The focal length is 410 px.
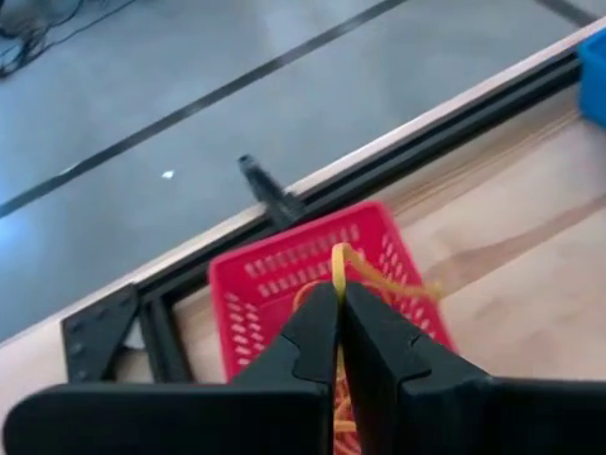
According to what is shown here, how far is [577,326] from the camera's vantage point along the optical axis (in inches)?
9.33

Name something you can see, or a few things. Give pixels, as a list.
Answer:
- yellow band (341, 260)

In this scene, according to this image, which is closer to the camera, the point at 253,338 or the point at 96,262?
the point at 253,338

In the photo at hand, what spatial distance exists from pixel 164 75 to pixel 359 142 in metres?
1.055

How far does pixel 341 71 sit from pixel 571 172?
4.909 feet

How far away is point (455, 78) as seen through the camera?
149.3cm

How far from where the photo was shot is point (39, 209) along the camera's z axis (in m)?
1.670

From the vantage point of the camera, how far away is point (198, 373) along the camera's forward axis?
10.72 inches

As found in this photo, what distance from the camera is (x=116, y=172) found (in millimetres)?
1668

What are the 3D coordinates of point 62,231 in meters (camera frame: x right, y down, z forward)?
(-0.936, 0.017, 1.582)

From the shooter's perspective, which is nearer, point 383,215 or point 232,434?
point 232,434

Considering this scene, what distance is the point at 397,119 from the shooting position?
4.794 feet

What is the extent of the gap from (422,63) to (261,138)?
0.682m

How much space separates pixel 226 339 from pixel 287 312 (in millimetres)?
62

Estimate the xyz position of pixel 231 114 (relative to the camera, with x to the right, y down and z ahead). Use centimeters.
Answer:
(-29.3, -46.4, 168.3)

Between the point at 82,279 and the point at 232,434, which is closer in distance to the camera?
the point at 232,434

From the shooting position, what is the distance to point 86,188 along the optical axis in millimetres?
1664

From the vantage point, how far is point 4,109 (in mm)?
2091
